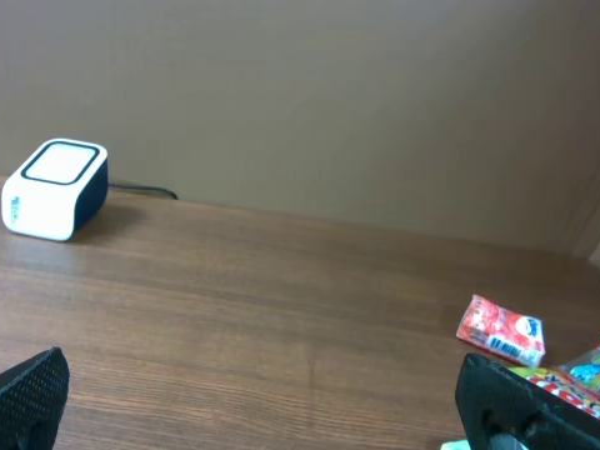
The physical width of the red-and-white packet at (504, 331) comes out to 4.5 cm.
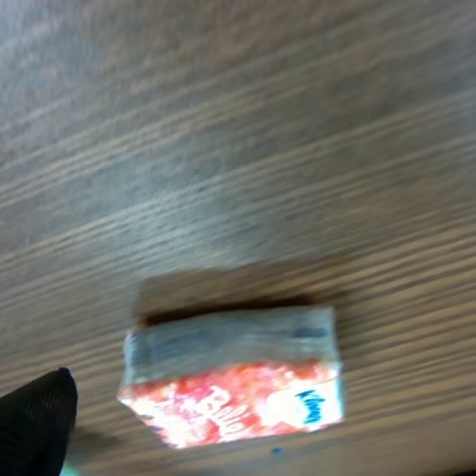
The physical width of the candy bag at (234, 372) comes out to 4.5 cm.
